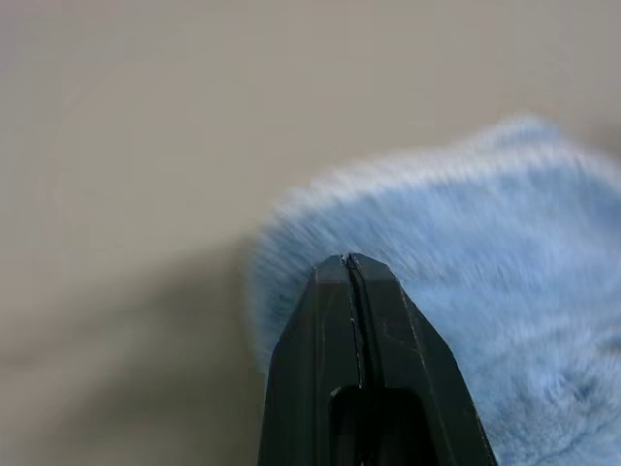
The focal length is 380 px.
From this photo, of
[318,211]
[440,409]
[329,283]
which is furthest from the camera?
[318,211]

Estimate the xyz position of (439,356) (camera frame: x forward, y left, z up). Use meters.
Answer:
(0.063, -0.021, -0.020)

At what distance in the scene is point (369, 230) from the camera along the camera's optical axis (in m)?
0.102

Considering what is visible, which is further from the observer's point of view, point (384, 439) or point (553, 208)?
point (553, 208)

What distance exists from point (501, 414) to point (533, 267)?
4.2 cm

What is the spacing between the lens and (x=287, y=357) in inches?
2.50

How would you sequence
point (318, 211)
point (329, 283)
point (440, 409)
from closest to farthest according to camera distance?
point (440, 409) < point (329, 283) < point (318, 211)

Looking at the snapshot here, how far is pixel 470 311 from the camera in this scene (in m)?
0.098

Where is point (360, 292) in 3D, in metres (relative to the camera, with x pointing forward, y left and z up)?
(0.075, -0.010, -0.011)

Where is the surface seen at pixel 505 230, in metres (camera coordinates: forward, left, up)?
(0.109, -0.056, 0.001)

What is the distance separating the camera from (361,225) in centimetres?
10.2

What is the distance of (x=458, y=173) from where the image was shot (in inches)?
4.60

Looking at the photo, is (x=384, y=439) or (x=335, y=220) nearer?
(x=384, y=439)

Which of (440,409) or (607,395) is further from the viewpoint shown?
(607,395)

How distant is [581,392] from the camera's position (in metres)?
0.086

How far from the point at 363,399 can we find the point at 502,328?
5.4 centimetres

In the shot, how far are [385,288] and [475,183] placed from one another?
0.193ft

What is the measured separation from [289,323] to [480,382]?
5.0cm

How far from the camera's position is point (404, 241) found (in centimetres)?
10.2

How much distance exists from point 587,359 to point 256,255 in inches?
3.35

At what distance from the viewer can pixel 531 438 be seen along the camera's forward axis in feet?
0.272

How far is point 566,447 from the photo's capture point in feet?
0.268
